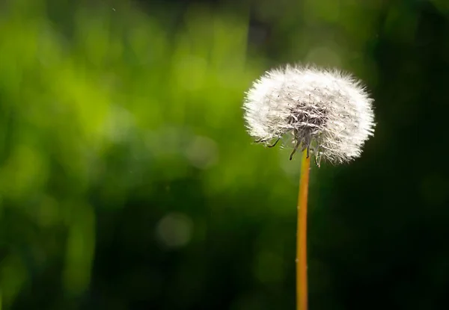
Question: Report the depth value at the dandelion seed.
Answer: around 26.8 centimeters

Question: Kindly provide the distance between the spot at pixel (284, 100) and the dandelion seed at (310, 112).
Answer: around 1.1 centimeters

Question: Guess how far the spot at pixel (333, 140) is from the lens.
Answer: around 26.8 centimeters

